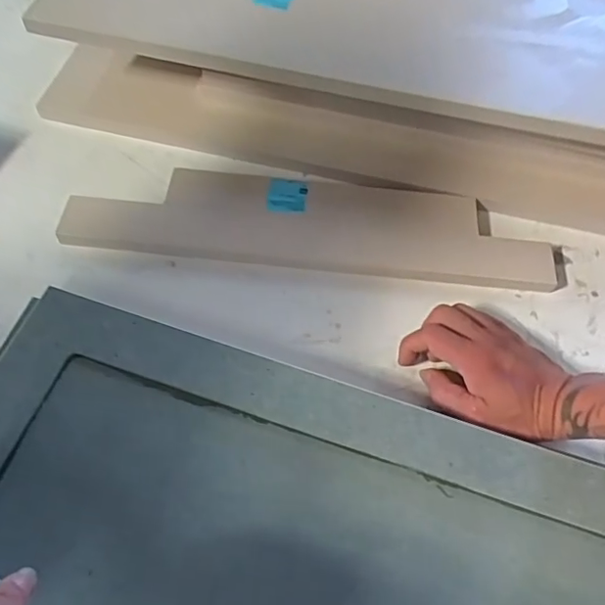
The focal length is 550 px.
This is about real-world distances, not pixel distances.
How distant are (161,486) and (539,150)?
19.69 inches

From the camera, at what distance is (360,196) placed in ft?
1.916

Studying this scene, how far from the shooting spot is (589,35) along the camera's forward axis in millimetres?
588

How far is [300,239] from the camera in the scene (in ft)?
1.775

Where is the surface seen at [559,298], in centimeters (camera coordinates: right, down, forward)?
(25.5, -0.4, 54.9)

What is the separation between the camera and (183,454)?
416 millimetres

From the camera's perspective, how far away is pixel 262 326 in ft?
1.683

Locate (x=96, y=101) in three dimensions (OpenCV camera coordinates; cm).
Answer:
(-22.3, -21.8, 59.9)

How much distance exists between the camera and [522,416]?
1.434 ft

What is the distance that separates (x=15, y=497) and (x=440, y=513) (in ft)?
0.994

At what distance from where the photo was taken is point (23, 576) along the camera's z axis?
31.5 cm

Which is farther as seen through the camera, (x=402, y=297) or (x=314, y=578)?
(x=402, y=297)

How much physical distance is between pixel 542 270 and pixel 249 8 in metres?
0.408

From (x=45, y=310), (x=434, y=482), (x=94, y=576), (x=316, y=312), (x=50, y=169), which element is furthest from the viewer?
(x=50, y=169)

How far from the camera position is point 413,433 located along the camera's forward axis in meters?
0.423

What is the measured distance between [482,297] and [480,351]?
105mm

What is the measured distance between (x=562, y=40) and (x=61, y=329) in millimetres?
569

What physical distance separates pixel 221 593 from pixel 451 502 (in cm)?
17.4

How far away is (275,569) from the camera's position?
380 millimetres

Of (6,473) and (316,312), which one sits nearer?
(6,473)

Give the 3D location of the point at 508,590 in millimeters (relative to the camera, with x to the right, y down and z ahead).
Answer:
(142, 198, 380)

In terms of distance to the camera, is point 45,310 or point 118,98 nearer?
point 45,310

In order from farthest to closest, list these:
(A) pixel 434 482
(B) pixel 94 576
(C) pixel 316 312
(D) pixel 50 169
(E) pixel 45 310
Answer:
1. (D) pixel 50 169
2. (C) pixel 316 312
3. (E) pixel 45 310
4. (A) pixel 434 482
5. (B) pixel 94 576
